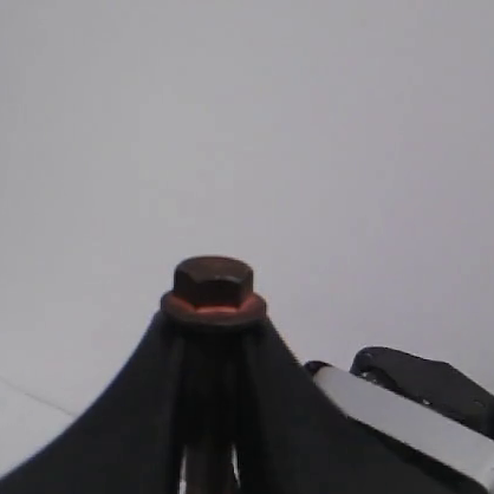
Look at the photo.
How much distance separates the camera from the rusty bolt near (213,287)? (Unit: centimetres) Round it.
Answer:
10 cm.
